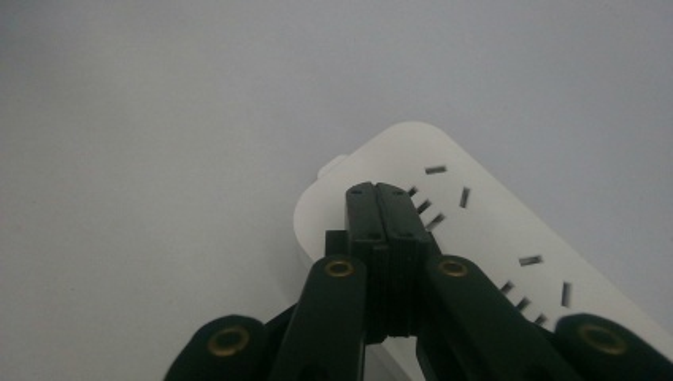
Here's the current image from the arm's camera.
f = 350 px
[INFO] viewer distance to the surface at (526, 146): 165 mm
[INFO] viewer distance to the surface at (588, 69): 186 mm
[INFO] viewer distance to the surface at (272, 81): 178 mm
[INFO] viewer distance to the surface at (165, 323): 129 mm
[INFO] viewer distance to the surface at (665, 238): 147 mm
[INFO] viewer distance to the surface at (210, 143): 162 mm
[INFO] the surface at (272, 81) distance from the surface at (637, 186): 181 mm
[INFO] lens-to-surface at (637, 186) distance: 157 mm
